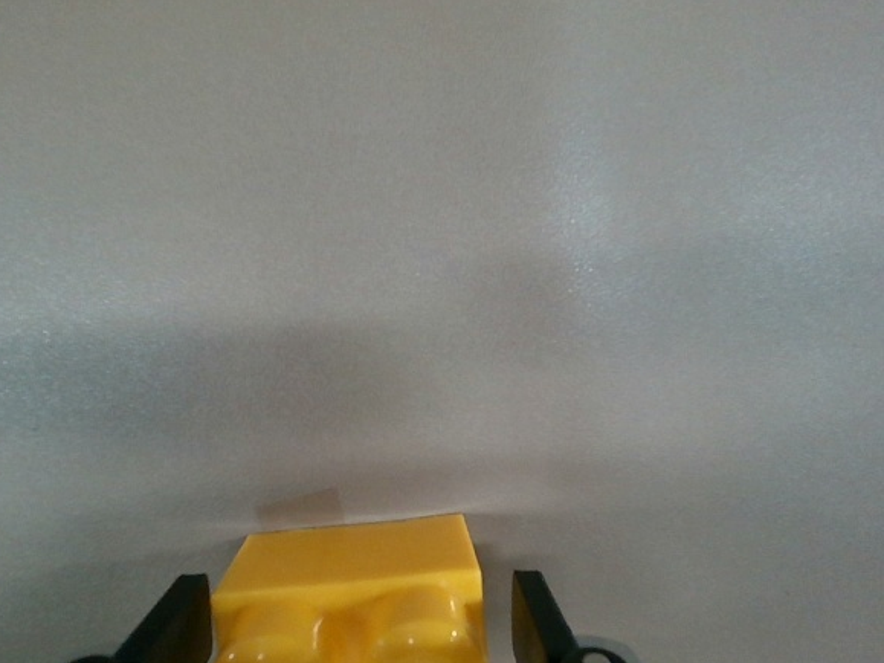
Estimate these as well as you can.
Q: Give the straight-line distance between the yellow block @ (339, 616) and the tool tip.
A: 3.0cm
